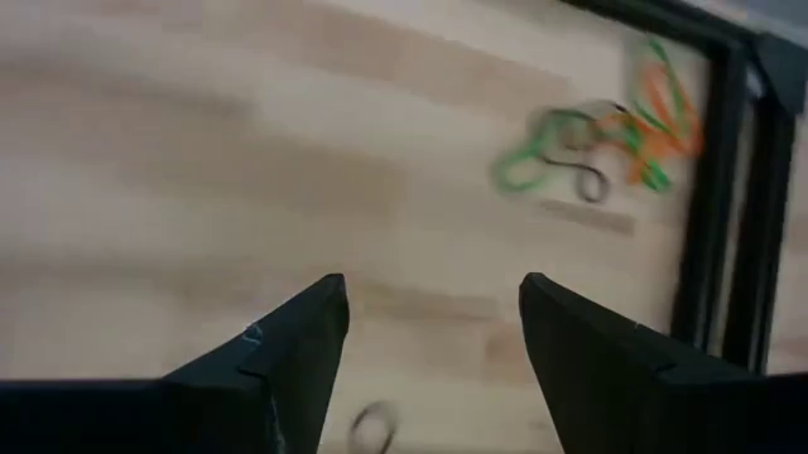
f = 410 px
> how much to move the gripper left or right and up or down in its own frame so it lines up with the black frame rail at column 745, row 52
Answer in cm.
25.0 cm to the right, 7.0 cm up
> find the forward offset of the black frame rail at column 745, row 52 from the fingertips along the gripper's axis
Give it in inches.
9.5 in
